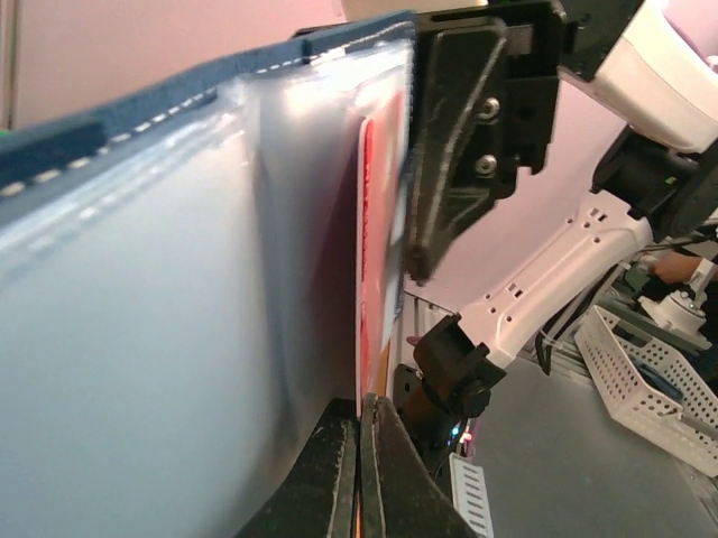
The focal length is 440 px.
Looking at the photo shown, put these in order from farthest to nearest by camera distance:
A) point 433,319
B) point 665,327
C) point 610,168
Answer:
point 665,327
point 433,319
point 610,168

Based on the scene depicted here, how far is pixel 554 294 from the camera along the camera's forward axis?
41.2 centimetres

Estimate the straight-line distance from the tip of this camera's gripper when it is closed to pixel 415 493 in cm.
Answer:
3.9

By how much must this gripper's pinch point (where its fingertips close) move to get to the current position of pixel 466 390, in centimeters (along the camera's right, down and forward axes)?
(10.9, 9.0, 33.8)

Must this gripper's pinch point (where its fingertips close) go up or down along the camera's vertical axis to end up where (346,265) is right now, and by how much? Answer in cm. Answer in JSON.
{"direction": "up", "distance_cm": 3.4}

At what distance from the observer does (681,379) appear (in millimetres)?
856

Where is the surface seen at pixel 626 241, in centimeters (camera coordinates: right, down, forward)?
(24.2, -2.2, 38.9)

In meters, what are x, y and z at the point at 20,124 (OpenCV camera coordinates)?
(-0.562, -0.237, 0.730)

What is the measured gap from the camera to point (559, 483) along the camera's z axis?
1.805ft

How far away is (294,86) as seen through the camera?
0.238 ft

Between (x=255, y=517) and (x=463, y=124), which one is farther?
(x=463, y=124)

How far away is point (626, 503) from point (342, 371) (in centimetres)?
65.6

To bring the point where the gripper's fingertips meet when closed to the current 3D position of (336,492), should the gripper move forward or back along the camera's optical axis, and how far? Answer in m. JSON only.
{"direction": "back", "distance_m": 0.037}

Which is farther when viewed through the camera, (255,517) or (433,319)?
(433,319)

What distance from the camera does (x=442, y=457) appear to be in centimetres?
49.1

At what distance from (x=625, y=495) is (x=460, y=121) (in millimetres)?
664

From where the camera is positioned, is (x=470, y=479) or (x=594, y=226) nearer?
(x=594, y=226)

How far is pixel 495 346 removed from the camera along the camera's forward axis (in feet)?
1.396

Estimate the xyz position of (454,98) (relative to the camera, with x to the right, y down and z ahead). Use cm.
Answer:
(2.9, -4.9, 12.7)

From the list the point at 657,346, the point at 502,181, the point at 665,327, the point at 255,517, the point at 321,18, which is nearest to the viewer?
the point at 255,517

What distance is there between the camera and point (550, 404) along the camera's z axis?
2.275 feet

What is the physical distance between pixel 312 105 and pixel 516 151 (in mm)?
116

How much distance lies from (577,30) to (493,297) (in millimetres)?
272

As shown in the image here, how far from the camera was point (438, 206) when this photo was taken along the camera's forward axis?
0.115 m

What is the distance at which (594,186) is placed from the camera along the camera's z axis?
417 millimetres

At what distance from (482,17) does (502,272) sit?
660 millimetres

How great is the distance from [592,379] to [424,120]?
2.740 ft
